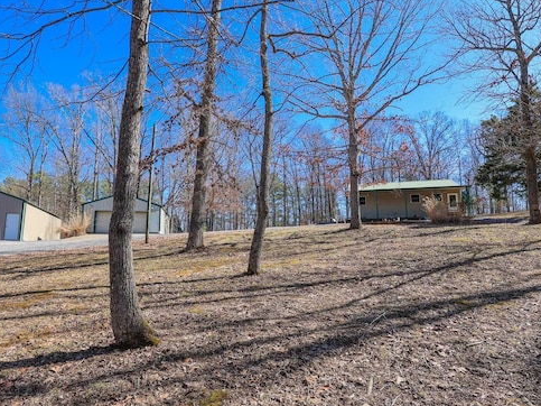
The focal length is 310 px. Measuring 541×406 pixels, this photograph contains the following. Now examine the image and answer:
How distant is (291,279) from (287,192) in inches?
1330

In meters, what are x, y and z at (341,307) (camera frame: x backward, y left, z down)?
(-3.44, -0.76, 1.14)

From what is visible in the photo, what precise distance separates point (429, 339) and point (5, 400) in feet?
10.3

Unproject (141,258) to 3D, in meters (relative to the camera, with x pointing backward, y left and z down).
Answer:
(-7.26, 3.07, 1.32)

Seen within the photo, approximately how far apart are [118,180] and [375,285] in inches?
133

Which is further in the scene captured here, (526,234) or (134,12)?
(526,234)

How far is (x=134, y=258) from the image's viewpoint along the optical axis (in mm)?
7353

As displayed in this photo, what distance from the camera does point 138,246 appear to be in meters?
10.0

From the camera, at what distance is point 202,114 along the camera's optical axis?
229 inches

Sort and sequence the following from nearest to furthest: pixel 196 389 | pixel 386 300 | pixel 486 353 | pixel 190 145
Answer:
pixel 196 389 < pixel 486 353 < pixel 386 300 < pixel 190 145

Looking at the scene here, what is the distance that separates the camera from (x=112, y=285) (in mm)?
2553

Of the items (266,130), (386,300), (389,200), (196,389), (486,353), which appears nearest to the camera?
(196,389)

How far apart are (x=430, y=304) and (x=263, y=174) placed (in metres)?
2.86

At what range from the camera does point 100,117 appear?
22243 millimetres

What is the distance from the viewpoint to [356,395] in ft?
6.44

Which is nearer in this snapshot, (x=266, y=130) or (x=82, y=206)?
(x=266, y=130)

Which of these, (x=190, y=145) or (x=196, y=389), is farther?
(x=190, y=145)

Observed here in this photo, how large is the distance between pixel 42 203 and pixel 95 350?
3479 cm

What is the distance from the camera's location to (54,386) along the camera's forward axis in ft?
6.85

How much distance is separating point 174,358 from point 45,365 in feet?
3.32

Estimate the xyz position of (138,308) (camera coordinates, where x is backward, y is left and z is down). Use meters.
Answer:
(-2.68, 1.16, 0.93)

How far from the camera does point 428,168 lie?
29.7 m

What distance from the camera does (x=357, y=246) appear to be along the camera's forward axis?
24.2 ft
